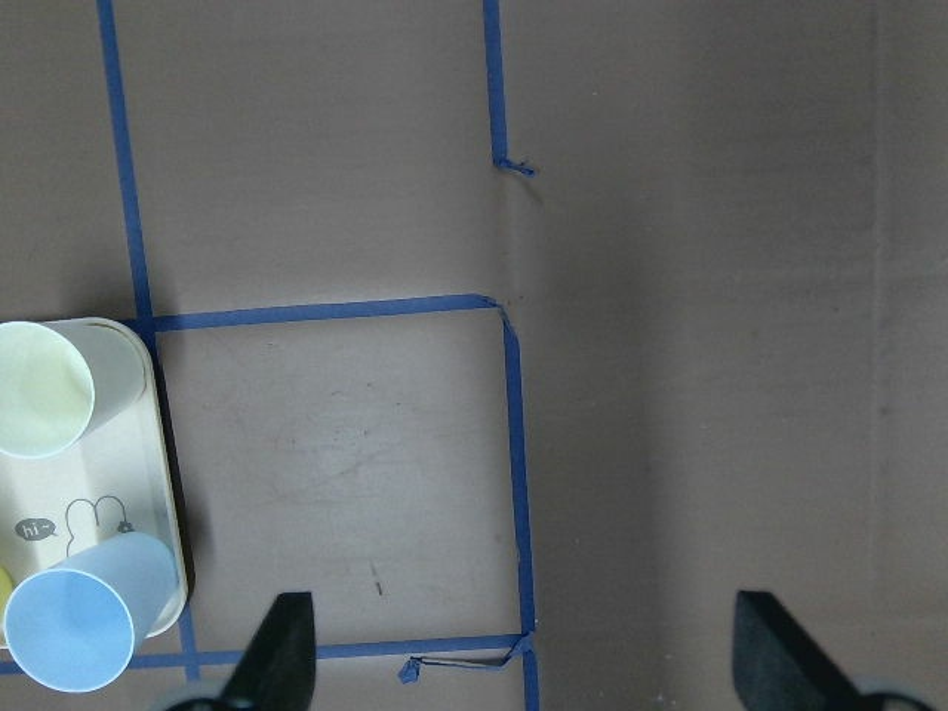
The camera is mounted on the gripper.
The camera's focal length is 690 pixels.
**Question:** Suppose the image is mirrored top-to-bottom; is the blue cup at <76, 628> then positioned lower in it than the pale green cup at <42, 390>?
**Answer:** no

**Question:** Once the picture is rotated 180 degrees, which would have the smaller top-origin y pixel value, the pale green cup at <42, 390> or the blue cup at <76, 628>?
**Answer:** the blue cup

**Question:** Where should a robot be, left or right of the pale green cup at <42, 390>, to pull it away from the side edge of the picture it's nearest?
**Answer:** right

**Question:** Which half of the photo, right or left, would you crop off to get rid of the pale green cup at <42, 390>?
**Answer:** left

